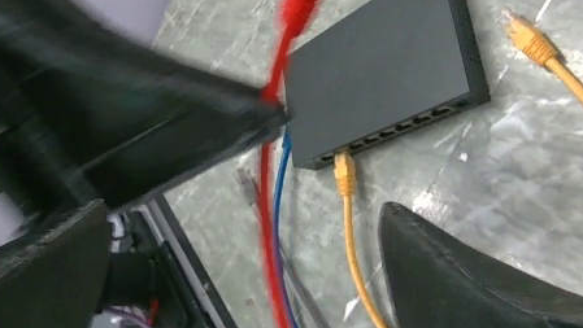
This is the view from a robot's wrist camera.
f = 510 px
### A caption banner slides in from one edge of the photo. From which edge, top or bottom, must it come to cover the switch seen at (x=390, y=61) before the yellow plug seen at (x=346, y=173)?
top

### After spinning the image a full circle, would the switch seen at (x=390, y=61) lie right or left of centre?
right

